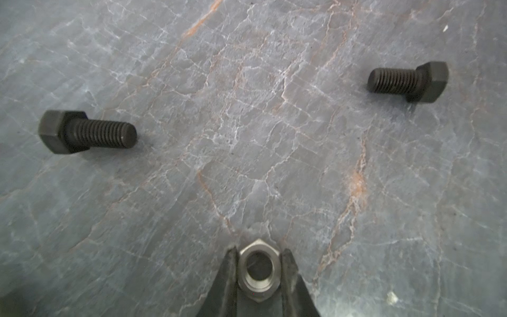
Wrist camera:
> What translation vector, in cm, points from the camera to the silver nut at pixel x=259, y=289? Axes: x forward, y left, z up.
9.1, 0.0, -6.4
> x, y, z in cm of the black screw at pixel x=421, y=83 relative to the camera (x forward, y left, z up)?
11.4, -10.5, 4.5
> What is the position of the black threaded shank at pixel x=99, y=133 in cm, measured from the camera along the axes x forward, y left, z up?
10.3, 9.4, 1.2
